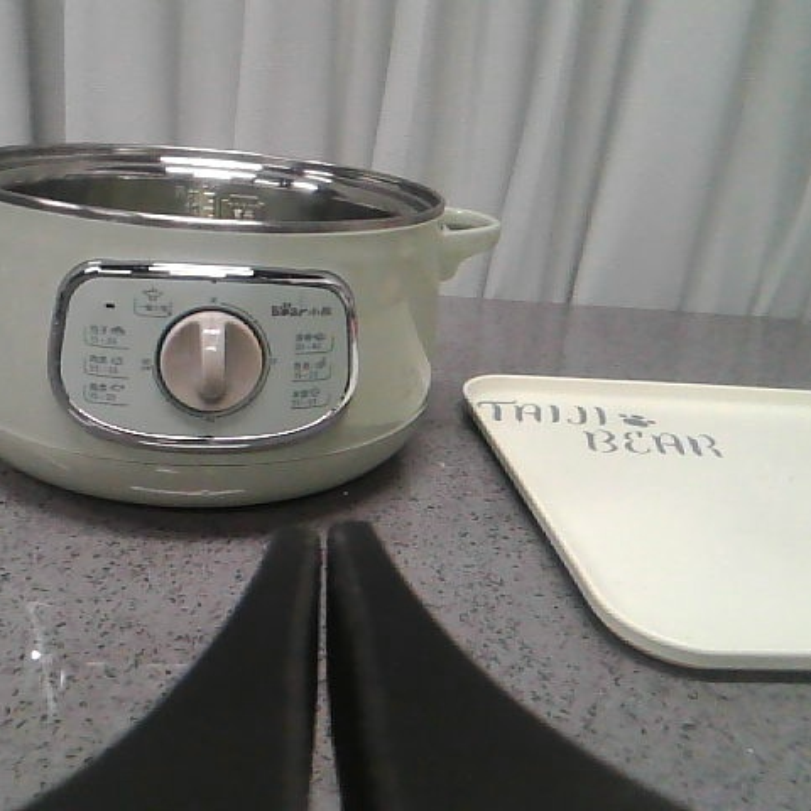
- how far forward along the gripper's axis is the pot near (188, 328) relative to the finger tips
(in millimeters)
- I'd say 191 mm.
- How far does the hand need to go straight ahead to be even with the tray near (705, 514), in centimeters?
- Roughly 24.5 cm.
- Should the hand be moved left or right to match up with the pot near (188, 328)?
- The pot near (188, 328)? left.
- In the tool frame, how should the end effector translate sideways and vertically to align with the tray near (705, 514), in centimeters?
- Move 19.0 cm right and 14.1 cm down.
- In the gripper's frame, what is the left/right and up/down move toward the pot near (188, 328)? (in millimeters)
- The gripper should go 44 mm left and 27 mm down.
